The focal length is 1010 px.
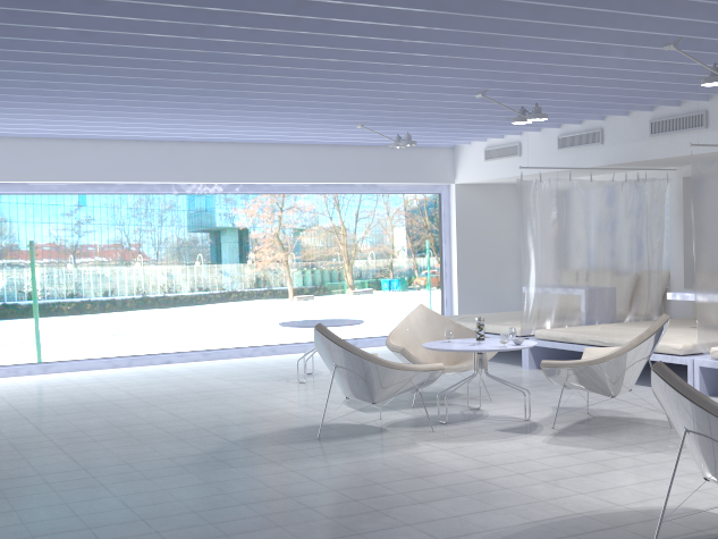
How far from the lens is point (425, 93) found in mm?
8425

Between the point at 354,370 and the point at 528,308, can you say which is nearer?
the point at 354,370

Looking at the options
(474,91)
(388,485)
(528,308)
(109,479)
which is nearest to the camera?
(388,485)

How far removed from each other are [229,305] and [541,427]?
7.15 m

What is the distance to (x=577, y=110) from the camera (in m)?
9.60

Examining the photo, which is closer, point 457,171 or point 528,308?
point 528,308

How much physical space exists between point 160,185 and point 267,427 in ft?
15.8

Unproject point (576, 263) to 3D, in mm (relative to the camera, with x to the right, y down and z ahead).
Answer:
(2193, -56, 10092)

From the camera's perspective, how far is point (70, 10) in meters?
5.06

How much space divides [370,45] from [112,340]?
24.4ft

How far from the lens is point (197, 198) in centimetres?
1305

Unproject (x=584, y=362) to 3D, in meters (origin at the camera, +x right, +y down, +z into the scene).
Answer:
(1.45, 0.60, 6.44)

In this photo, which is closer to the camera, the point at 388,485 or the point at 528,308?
the point at 388,485

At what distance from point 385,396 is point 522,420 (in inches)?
42.8

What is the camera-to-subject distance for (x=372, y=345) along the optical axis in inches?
487

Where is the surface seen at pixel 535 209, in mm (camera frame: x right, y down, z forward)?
(1727, -585, 9801)

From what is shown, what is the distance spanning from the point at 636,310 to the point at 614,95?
9.29 feet

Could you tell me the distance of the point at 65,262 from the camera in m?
12.3

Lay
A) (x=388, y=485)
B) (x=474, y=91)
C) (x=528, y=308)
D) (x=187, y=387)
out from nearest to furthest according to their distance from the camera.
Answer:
(x=388, y=485) < (x=474, y=91) < (x=187, y=387) < (x=528, y=308)

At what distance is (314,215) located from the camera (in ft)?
45.3

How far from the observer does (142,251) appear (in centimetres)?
1273

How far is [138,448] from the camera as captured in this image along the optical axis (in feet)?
21.2

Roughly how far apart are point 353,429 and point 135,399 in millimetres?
2511
